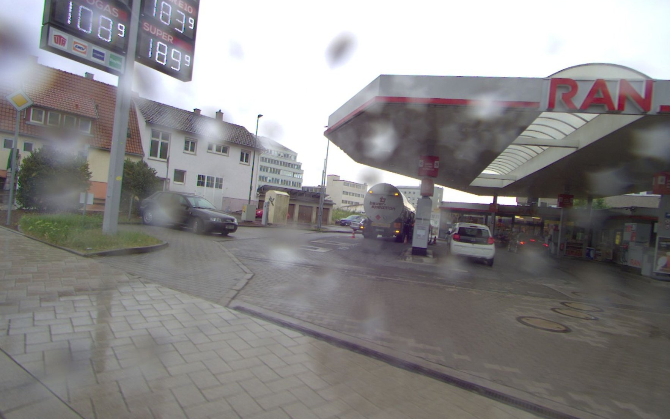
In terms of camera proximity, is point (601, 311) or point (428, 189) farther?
point (428, 189)

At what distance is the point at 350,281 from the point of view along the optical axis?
7.99m

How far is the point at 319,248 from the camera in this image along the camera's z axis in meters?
13.8

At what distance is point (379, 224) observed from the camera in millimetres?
22189

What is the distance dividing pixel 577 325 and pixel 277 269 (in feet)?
19.3

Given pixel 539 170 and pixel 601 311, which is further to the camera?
pixel 539 170

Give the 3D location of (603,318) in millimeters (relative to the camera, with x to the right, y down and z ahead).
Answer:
(5051, 1975, 6907)

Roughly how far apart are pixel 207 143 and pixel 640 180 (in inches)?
1317

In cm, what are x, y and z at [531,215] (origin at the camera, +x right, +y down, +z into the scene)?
(1764, 53, 3320)

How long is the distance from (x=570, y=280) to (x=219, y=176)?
3240 cm

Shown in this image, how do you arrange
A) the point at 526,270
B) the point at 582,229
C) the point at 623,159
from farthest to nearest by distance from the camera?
the point at 582,229, the point at 623,159, the point at 526,270

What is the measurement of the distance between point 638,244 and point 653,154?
11.8ft

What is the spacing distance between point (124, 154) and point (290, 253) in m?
5.09

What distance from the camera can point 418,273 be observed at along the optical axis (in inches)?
412

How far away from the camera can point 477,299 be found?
24.7ft

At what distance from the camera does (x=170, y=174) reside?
3419 cm

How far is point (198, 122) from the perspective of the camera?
38.5 metres

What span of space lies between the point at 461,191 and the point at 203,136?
24827 millimetres

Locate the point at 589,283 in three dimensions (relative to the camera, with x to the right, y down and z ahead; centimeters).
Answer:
(816, 228, 1180)

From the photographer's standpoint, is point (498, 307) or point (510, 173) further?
point (510, 173)

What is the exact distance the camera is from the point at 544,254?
75.4 ft

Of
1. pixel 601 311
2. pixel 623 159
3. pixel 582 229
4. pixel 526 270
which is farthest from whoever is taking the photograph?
pixel 582 229

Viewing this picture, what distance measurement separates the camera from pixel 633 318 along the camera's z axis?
23.9 ft
